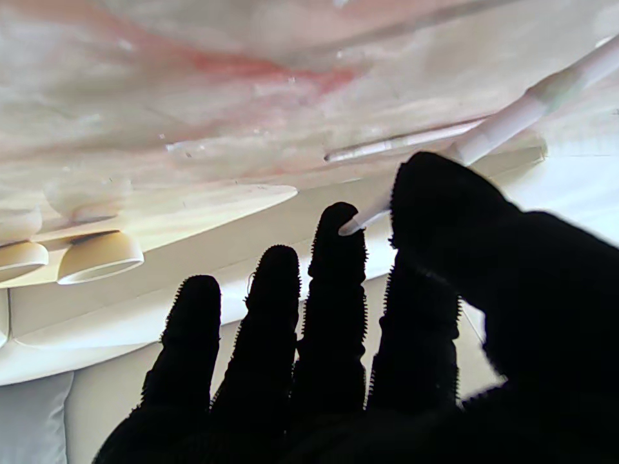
is pixel column 346, row 191 behind pixel column 219, row 92 depth-wise
Yes
Could you check if pixel column 108, row 251 is closer to the camera than 0.4 m?
No
What is the depth value of pixel column 45, row 345?
0.482 m
For this image, determine the depth of pixel column 52, row 167.
0.216 m
Estimate how far pixel column 108, row 251 lies from pixel column 219, row 92 in the physical scene.
0.474 m
Give me the range from the camera to pixel column 100, row 194.
0.320 m
What depth does the camera see pixel column 93, row 273 at?
0.529 m
Between pixel column 52, row 167 and pixel column 45, row 345, what's the distance?
0.384 m
